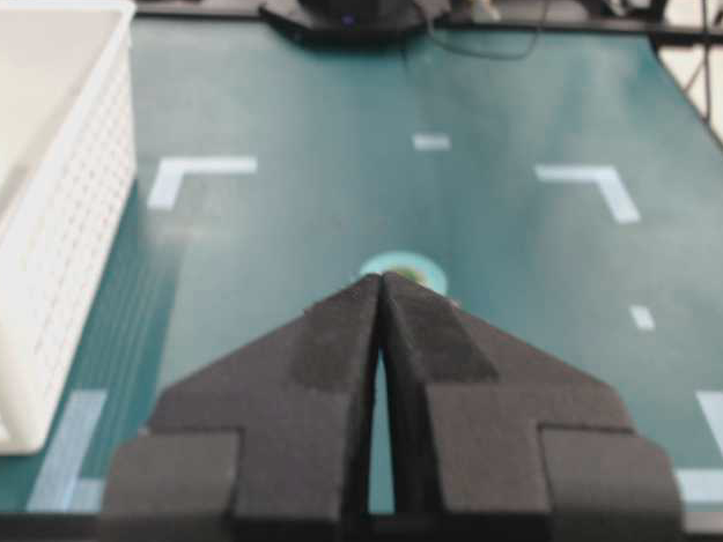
Operator: Which is further into the scene, point (466, 12) or point (649, 117)?
Robot: Point (466, 12) lies farther out.
Operator: Pick the nearer of point (679, 14) and point (87, 89).
Robot: That would be point (87, 89).
Operator: What's the camera's distance to point (617, 37)?
Robot: Point (617, 37) sits about 798 millimetres away.
Operator: Next: point (498, 342) or point (655, 53), which is closer to the camera?
Robot: Point (498, 342), I think.
Operator: Point (466, 12) and point (617, 37): distance?
Robot: Best guess: 165 millimetres.
